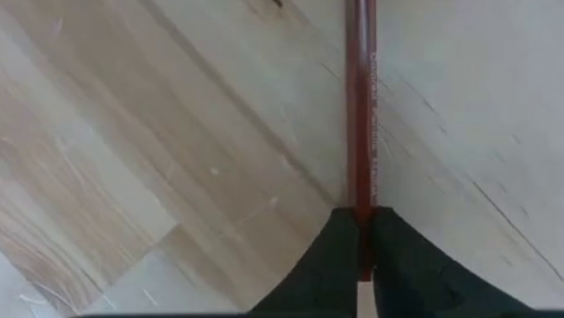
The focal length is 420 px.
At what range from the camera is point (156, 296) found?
102mm

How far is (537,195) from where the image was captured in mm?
88

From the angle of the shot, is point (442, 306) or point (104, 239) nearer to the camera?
point (442, 306)

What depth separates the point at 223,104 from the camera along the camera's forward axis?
0.093 meters

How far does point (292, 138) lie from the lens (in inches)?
3.65

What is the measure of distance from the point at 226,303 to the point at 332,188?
0.037 meters

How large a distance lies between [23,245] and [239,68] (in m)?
0.066

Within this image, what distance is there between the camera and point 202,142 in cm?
9.5

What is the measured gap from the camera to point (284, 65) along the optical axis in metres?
0.090

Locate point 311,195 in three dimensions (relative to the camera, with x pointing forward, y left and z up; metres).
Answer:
(0.094, -0.007, -0.008)

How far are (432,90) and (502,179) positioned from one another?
25mm

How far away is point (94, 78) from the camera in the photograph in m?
0.096

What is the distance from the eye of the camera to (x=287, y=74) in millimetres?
91

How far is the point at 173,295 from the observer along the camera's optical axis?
0.333ft

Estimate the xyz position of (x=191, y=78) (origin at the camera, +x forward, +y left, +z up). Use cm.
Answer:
(9.3, 1.9, 1.8)

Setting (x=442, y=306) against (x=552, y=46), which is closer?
(x=442, y=306)

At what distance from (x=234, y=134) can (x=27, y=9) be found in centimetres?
5.2

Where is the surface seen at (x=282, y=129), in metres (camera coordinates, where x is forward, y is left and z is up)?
(0.093, 0.000, 0.007)

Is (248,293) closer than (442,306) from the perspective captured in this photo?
No

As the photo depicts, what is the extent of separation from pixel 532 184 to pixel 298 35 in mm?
60

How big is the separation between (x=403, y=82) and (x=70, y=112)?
0.074 metres
